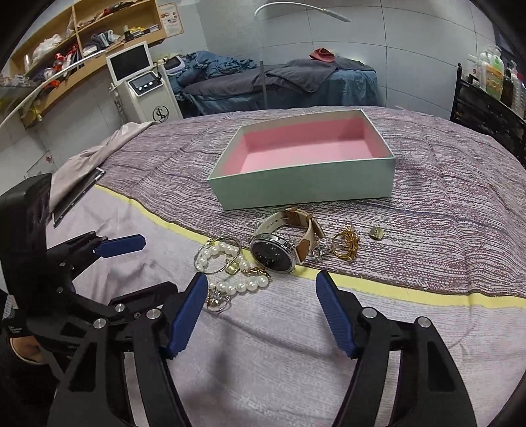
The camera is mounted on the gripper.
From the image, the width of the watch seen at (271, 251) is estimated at 0.062 m.
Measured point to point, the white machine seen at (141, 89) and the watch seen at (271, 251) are 1.541 m apart.
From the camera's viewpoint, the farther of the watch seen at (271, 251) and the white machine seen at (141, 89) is the white machine.
